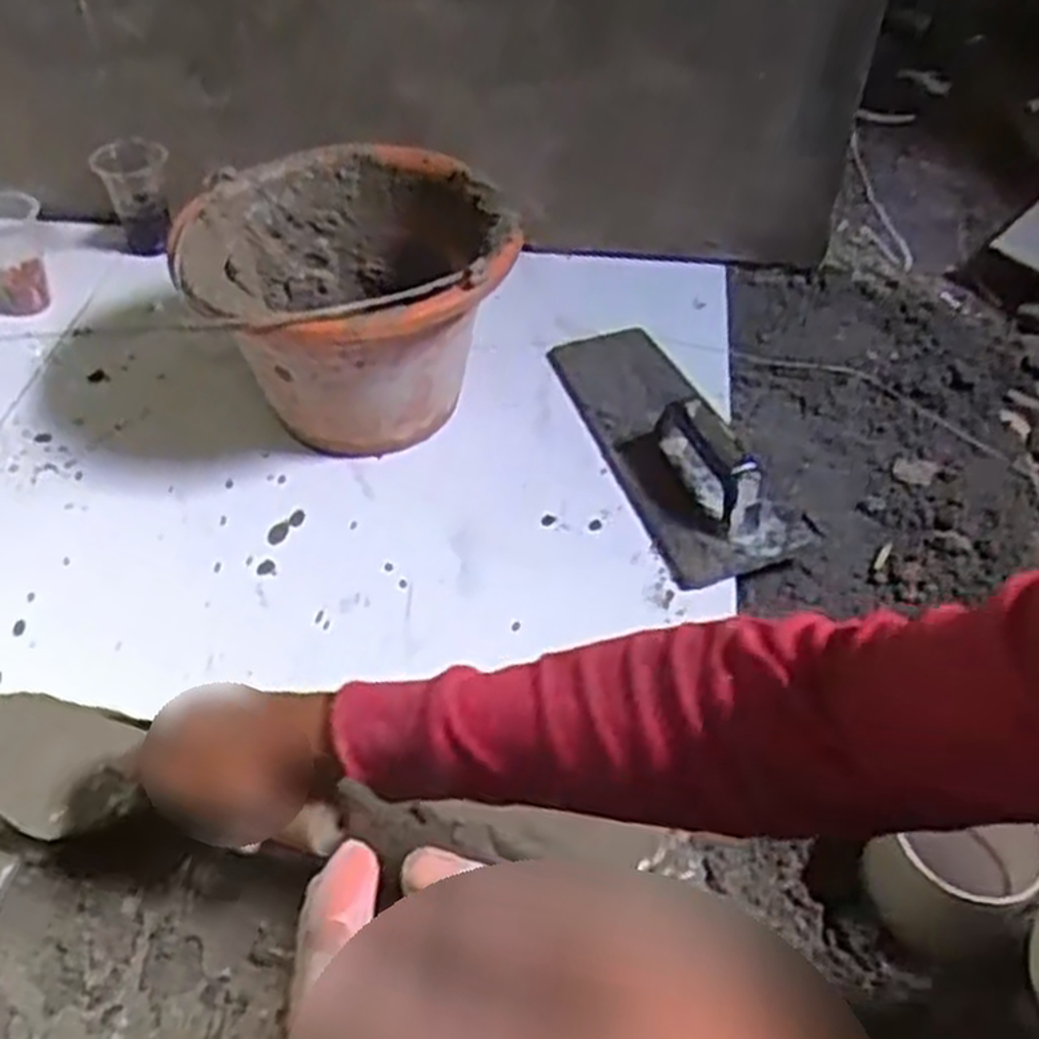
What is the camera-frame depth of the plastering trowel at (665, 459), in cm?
83.1
